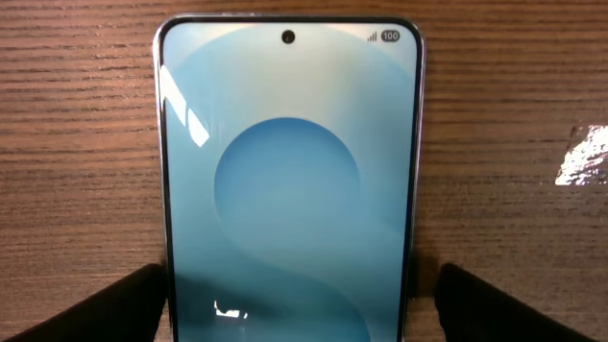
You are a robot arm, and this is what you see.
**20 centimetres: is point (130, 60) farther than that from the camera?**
No.

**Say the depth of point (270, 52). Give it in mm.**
Roughly 83 millimetres from the viewpoint.

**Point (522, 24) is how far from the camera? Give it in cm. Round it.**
It's about 9 centimetres away.

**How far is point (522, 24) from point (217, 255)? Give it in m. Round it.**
Best guess: 0.11 metres.

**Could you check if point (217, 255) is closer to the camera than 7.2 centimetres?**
No.

